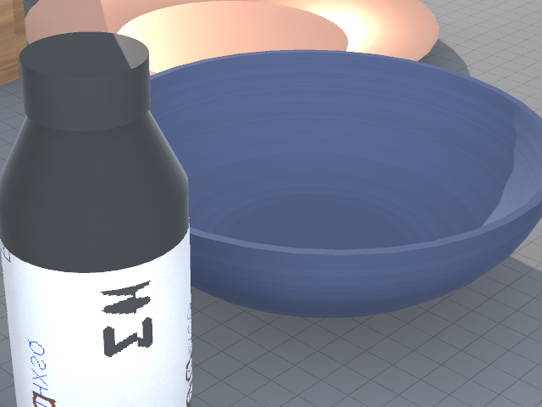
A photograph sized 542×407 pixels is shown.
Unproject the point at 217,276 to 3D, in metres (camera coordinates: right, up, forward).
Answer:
(-0.016, -0.021, 0.341)

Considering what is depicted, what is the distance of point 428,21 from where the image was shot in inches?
23.22

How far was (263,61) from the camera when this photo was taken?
459 millimetres

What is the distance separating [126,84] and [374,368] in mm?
134

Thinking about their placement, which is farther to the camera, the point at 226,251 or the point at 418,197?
the point at 418,197

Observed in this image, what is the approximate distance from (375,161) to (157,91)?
88 mm

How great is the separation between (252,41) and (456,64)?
10.2 centimetres

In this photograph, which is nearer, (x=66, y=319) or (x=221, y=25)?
(x=66, y=319)

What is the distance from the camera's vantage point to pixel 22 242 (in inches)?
10.93

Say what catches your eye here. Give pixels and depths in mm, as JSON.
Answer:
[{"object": "bottle", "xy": [95, 233], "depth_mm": 271}]

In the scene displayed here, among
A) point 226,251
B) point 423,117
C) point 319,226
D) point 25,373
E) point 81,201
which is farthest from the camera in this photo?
point 423,117

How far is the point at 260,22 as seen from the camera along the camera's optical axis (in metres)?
0.615

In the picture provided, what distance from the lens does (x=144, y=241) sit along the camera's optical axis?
0.278 meters

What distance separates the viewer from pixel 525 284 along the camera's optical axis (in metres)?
0.401

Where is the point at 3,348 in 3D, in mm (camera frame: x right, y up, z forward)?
(-82, -45, 362)

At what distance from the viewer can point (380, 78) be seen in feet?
1.508

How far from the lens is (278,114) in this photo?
18.22 inches

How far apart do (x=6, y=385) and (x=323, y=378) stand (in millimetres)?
93
